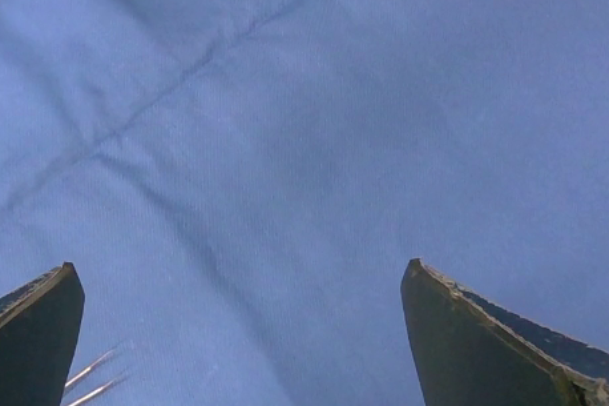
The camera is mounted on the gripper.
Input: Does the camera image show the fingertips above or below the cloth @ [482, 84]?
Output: Below.
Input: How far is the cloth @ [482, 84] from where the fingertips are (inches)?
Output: ~7.1 in.
